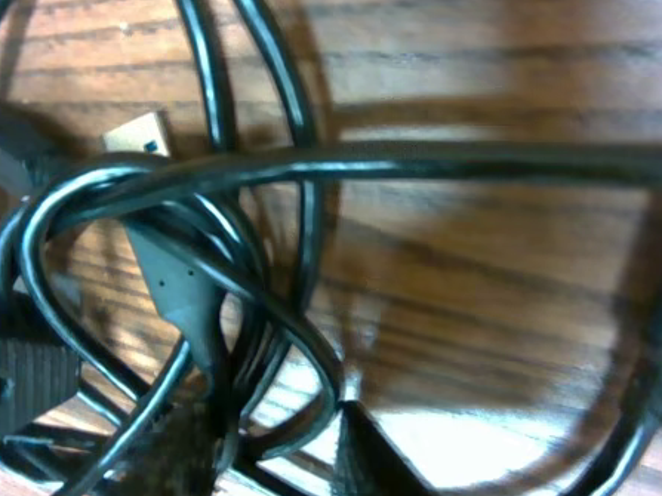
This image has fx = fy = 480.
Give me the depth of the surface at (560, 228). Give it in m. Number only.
0.078
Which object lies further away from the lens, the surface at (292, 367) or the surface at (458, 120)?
surface at (292, 367)
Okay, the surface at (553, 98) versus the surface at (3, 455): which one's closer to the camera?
surface at (553, 98)
